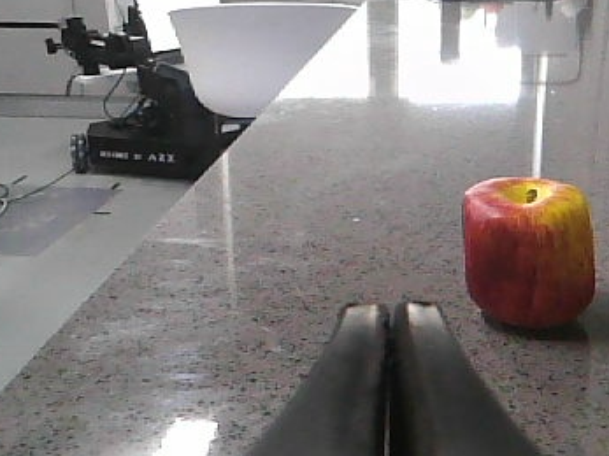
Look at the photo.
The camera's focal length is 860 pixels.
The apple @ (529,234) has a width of 0.059 m.
